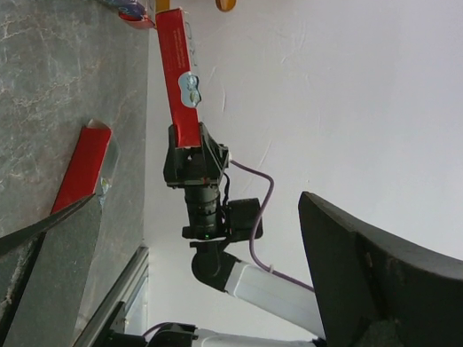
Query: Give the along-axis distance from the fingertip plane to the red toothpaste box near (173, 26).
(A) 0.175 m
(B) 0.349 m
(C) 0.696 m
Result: (B) 0.349 m
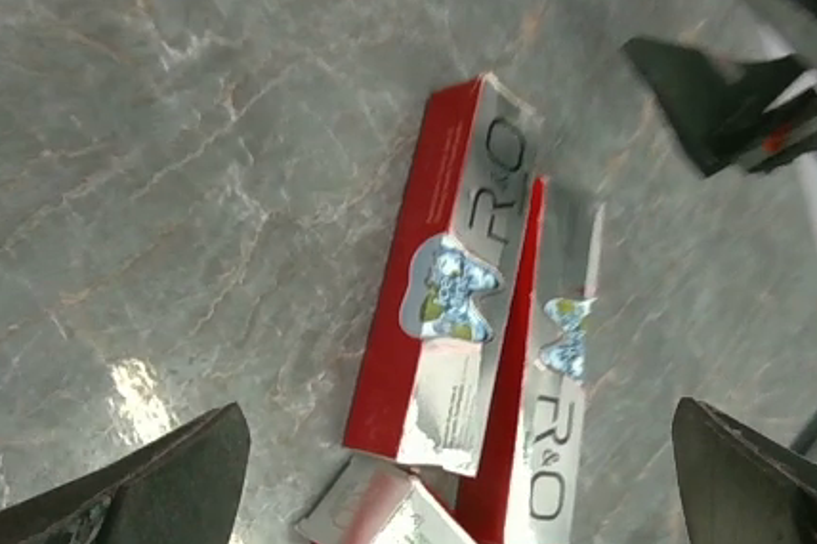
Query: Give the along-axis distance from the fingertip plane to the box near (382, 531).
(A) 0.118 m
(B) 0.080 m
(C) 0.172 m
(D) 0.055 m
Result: (D) 0.055 m
